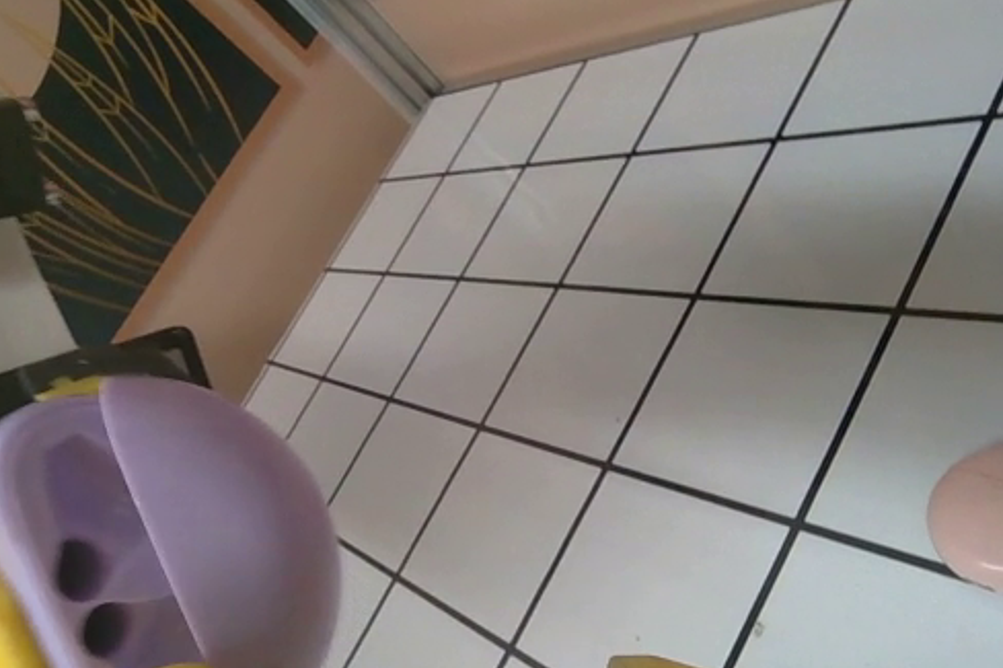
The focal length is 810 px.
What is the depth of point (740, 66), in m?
0.480
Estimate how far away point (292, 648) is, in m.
0.105
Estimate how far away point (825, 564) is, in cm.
30.2
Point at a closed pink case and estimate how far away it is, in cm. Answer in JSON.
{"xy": [995, 514], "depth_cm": 25.4}
